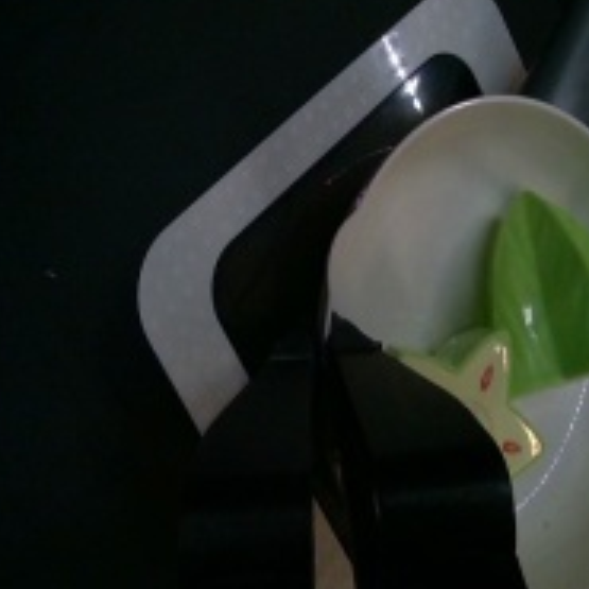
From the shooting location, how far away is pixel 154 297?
163 mm

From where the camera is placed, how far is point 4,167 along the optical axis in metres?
0.180

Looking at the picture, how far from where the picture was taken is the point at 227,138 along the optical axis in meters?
0.195

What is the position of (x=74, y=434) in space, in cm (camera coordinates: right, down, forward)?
(-8.1, 3.9, 18.8)

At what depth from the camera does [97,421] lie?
190 mm

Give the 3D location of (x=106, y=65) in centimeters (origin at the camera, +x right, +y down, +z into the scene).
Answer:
(-7.1, -6.5, 18.6)

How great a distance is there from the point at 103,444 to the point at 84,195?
0.230 ft

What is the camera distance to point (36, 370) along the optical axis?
0.606ft

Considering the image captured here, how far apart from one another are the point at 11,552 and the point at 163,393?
0.222 feet

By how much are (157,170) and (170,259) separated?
40 mm

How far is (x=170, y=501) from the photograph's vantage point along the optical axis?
19.6 cm

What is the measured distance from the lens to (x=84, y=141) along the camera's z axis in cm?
18.5

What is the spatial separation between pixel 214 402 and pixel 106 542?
0.216 feet

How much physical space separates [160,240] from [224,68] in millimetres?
64

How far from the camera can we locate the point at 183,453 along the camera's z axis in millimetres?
196

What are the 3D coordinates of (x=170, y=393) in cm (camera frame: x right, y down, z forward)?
(-4.8, 2.8, 19.5)

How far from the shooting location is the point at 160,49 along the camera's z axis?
190 mm
